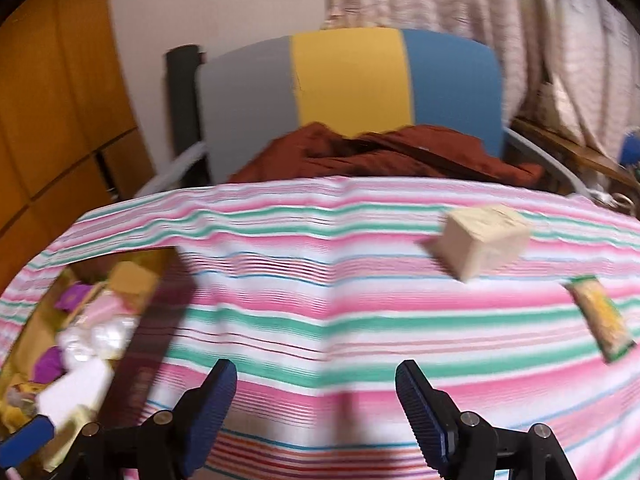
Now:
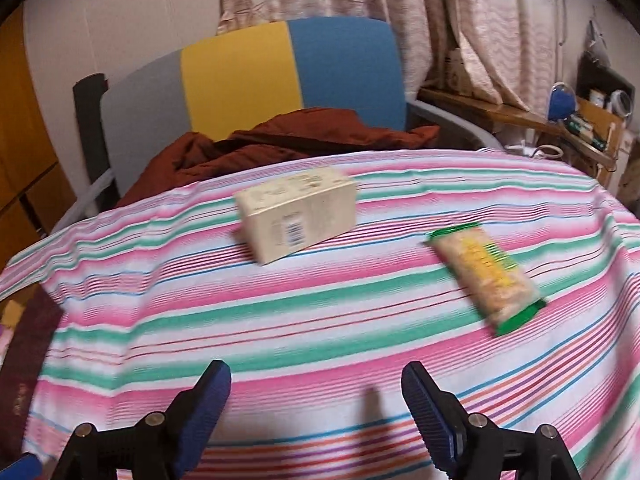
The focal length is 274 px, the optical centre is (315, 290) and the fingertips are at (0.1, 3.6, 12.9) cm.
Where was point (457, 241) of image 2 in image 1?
[586, 289]
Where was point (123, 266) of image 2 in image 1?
[287, 249]
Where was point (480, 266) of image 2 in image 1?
[602, 311]
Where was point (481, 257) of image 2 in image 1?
[602, 304]
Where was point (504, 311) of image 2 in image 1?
[614, 347]
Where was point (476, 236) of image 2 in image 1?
[597, 286]
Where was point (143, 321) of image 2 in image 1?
[347, 317]
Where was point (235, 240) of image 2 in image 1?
[426, 250]
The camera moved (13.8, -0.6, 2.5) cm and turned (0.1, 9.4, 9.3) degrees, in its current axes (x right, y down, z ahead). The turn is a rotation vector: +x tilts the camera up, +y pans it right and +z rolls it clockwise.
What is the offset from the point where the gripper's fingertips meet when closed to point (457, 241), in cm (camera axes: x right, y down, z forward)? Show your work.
Match in image 1: (586, 289)
Lens distortion: too large to triangulate
Estimated depth ≈ 19.9 cm
Right of the camera ≈ 11.6 cm
Down from the camera ≈ -3.9 cm
From the fingertips = (right, down, depth) − fingertips = (11.6, -3.9, 19.9) − (0.1, 3.6, 12.9) = (11.5, -7.5, 7.0) cm
Would the fingertips close on that exact spot? no
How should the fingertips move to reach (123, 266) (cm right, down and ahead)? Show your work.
Match in image 1: (287, 249)
Lens distortion: too large to triangulate
Estimated depth ≈ 25.1 cm
Right of the camera ≈ -21.5 cm
Down from the camera ≈ -2.7 cm
From the fingertips = (right, down, depth) − fingertips = (-21.5, -2.7, 25.1) − (0.1, 3.6, 12.9) = (-21.6, -6.3, 12.2) cm
Would the fingertips close on that exact spot? no
